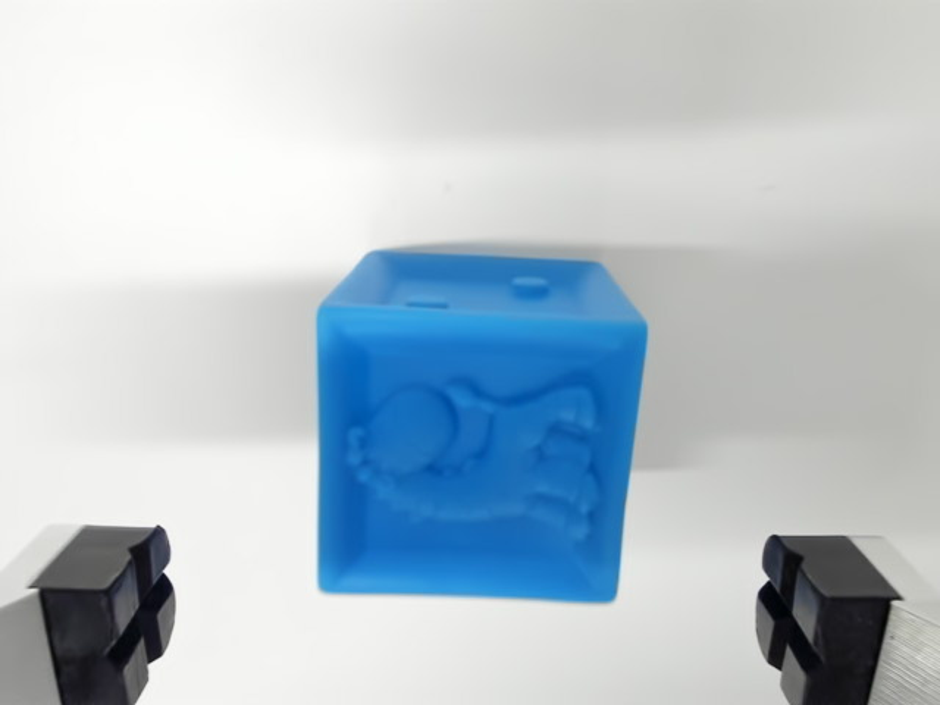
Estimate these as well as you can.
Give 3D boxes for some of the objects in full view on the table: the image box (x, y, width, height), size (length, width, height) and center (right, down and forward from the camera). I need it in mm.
blue rubber cube: [317, 251, 329, 350], [52, 52, 54], [2, 10, 150] mm

